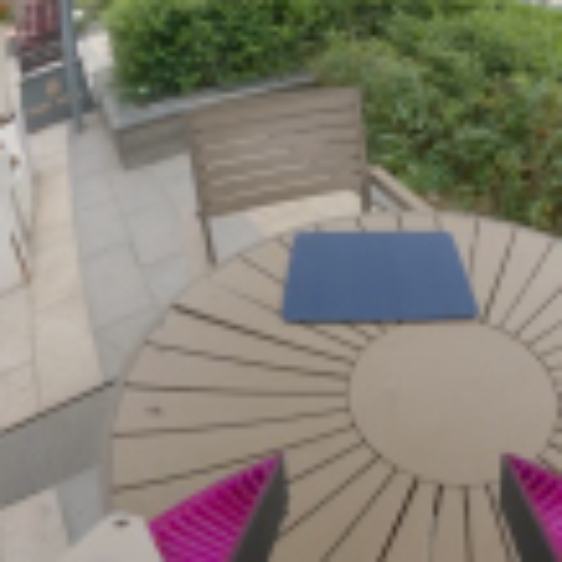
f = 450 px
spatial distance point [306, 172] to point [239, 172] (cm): 17.8
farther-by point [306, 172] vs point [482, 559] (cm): 86.2
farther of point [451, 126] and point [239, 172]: point [451, 126]
